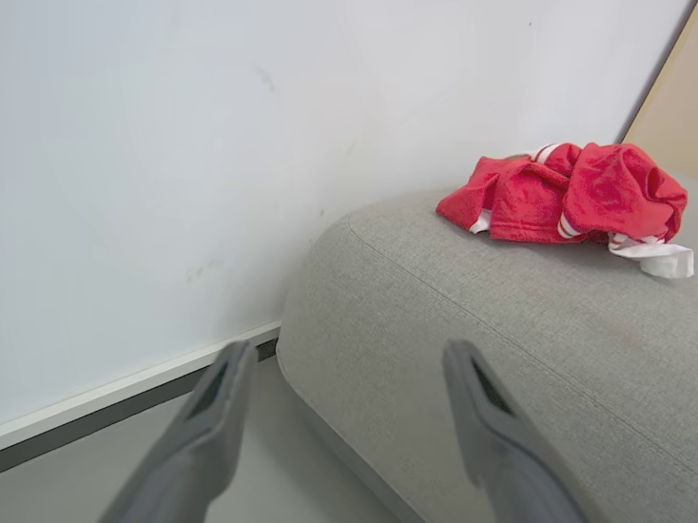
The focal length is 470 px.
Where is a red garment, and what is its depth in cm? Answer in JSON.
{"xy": [595, 189], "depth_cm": 45.1}
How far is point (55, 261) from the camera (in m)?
0.447
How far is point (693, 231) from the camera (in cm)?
59.5
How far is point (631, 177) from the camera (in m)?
0.442
